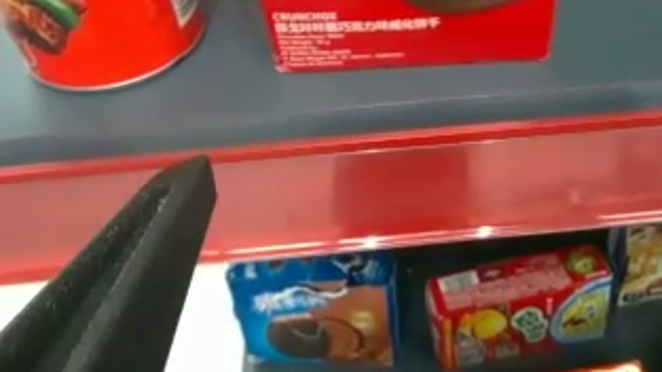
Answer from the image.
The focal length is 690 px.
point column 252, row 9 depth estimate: 27.7 centimeters
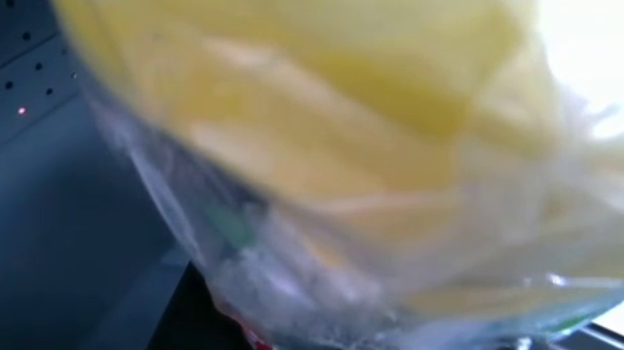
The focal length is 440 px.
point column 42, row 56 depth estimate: 30.6 centimeters
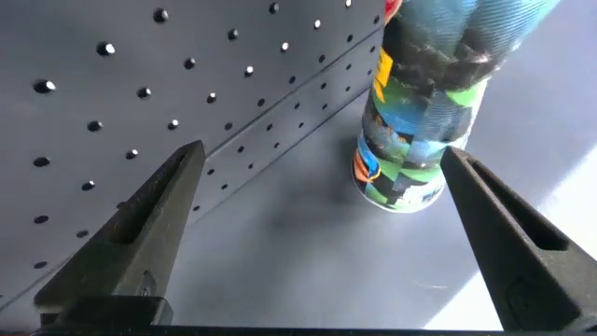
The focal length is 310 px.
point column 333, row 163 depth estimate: 23.4 centimeters
